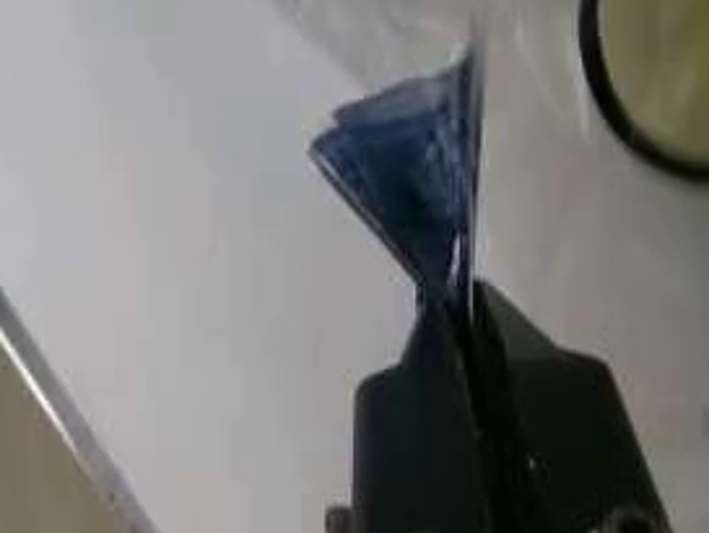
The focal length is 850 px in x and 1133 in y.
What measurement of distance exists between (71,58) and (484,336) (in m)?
0.531

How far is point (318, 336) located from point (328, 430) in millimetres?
62

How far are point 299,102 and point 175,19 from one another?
10.0 cm

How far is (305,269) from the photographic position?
0.496m

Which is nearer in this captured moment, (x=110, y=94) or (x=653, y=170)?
(x=653, y=170)

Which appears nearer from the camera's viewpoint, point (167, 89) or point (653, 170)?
point (653, 170)

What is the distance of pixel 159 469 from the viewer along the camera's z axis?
804 millimetres

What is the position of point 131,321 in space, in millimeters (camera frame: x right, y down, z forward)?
(-186, 35, 711)

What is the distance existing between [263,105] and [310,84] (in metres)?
0.044

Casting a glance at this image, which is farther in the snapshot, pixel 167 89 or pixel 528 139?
pixel 167 89

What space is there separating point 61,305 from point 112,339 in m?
0.086

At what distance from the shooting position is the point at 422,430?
0.109 meters

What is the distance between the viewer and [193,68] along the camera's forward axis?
49.8 centimetres

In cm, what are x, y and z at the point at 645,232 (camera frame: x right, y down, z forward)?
(9.6, -0.8, 27.5)

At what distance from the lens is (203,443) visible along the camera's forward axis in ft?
2.320

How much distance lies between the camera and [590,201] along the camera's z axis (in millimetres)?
287

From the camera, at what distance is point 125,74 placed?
556mm

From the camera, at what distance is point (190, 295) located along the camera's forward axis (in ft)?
2.020

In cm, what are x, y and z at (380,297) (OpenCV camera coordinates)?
(1.4, 1.3, 45.6)

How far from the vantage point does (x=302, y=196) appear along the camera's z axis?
471 millimetres
